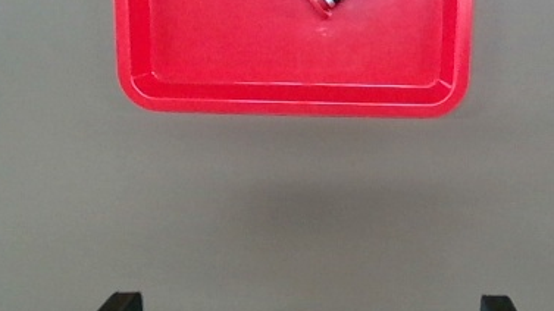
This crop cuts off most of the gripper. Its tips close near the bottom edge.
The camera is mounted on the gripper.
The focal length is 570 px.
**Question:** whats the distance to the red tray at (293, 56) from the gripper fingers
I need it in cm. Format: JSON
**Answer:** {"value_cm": 40.9}

